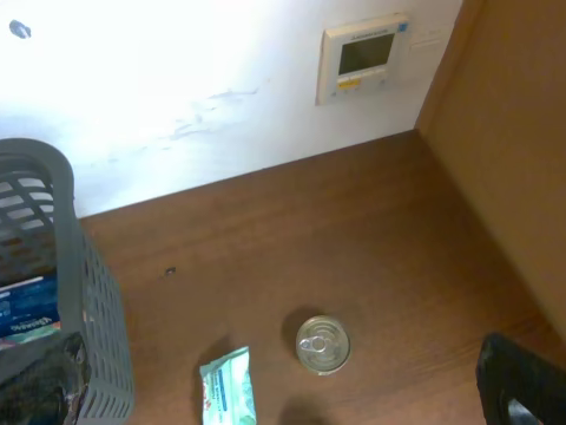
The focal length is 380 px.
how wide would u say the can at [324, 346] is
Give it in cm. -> 7.3 cm
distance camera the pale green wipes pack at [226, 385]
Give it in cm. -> 48.5 cm
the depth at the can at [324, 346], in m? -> 0.522 m
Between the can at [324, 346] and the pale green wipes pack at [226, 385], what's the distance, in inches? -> 5.5 in
